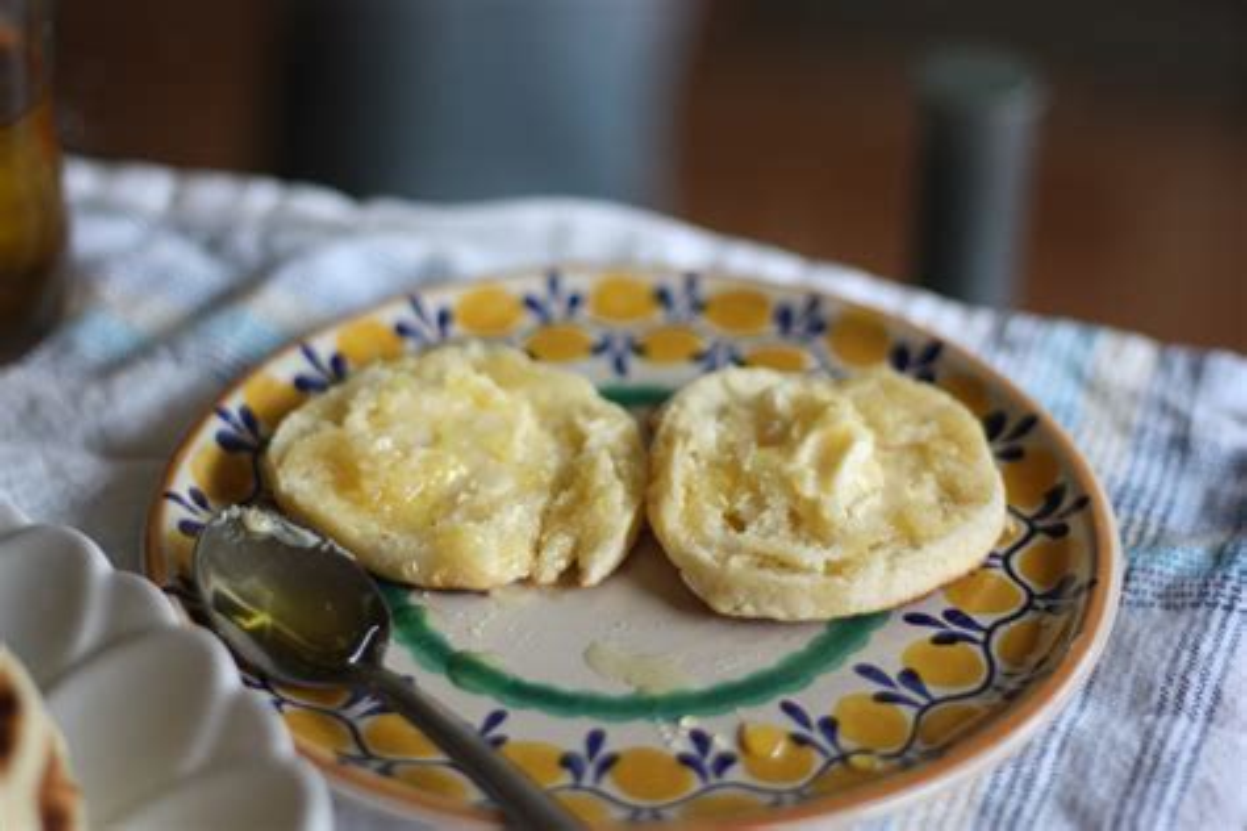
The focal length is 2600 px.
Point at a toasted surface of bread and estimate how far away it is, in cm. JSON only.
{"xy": [466, 469], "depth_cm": 60.5}
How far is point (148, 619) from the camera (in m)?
0.527
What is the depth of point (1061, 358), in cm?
71.4
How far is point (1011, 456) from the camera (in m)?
0.638
